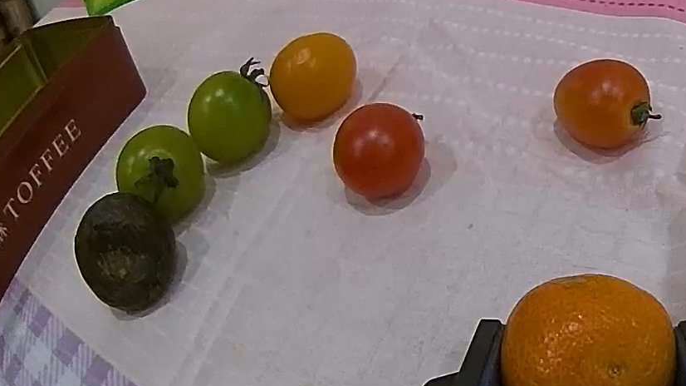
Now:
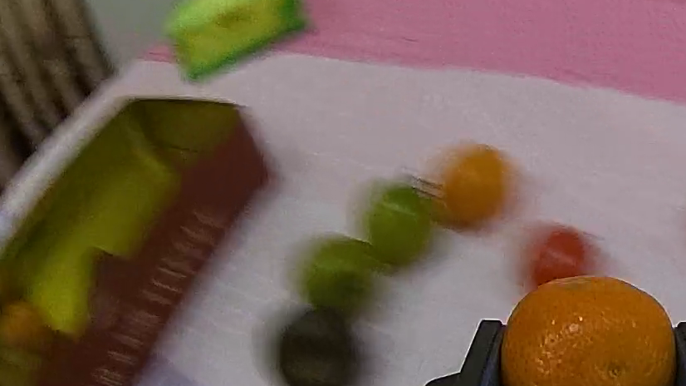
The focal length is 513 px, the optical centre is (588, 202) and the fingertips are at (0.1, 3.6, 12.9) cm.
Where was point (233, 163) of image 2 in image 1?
[100, 77]
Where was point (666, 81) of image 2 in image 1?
out of view
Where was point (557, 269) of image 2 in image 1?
[373, 150]
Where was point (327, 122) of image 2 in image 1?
[201, 40]
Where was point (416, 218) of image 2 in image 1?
[237, 108]
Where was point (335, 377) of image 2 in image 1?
[140, 276]
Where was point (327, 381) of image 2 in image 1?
[128, 278]
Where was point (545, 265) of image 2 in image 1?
[360, 146]
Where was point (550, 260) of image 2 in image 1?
[369, 142]
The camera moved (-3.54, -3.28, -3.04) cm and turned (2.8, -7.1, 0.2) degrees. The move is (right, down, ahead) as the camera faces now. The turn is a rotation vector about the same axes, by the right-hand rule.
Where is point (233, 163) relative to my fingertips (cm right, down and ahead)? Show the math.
Match in image 1: (100, 77)
Lens distortion: too large to triangulate
Depth ≈ 21.9 cm
Right of the camera ≈ -18.4 cm
Down from the camera ≈ -2.0 cm
From the fingertips = (right, down, depth) - fingertips = (-18.4, -2.0, 21.9) - (0.1, 3.6, 12.9) = (-18.5, -5.6, 9.0) cm
Would the fingertips close on that exact spot? no
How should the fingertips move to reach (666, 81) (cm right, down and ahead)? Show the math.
Match in image 1: out of view, so can't triangulate
Depth ≈ 30.6 cm
Right of the camera ≈ 4.8 cm
Down from the camera ≈ -7.5 cm
From the fingertips = (right, down, depth) - fingertips = (4.8, -7.5, 30.6) - (0.1, 3.6, 12.9) = (4.7, -11.1, 17.7) cm
Would the fingertips close on that exact spot? no
